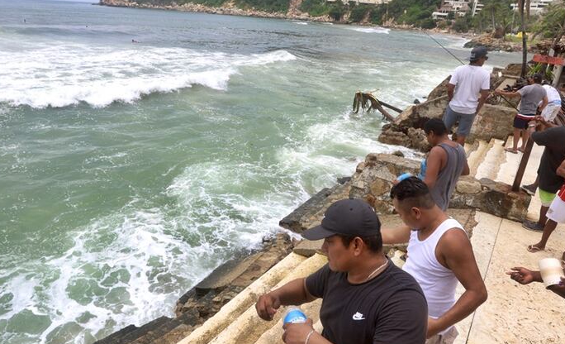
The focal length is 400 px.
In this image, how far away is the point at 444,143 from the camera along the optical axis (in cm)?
369

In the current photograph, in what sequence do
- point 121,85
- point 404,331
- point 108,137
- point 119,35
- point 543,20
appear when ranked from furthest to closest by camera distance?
point 119,35 > point 543,20 > point 121,85 > point 108,137 > point 404,331

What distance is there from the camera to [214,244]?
770 cm

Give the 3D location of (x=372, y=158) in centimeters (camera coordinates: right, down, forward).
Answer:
(156, -23, 702)

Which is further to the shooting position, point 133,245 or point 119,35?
point 119,35

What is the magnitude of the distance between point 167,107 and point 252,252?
38.1ft

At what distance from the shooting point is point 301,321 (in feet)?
5.50

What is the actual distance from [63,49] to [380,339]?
34143 millimetres

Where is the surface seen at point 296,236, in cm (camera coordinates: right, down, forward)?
(27, 126, 776)

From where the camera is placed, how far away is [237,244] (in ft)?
25.3

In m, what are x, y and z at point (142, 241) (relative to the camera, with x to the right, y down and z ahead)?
(-2.67, 1.32, 7.65)

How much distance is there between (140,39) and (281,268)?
43.0 m

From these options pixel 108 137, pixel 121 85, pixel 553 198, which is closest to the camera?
pixel 553 198

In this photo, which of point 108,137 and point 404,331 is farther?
point 108,137

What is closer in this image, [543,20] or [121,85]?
[121,85]

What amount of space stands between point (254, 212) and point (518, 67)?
21.7 meters

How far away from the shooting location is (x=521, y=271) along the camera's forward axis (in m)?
2.57

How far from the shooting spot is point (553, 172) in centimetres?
523

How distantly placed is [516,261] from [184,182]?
24.8 feet

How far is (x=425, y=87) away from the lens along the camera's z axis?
26215mm

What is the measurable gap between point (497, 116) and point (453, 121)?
4218 mm

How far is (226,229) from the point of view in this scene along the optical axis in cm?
816

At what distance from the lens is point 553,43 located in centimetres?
1704
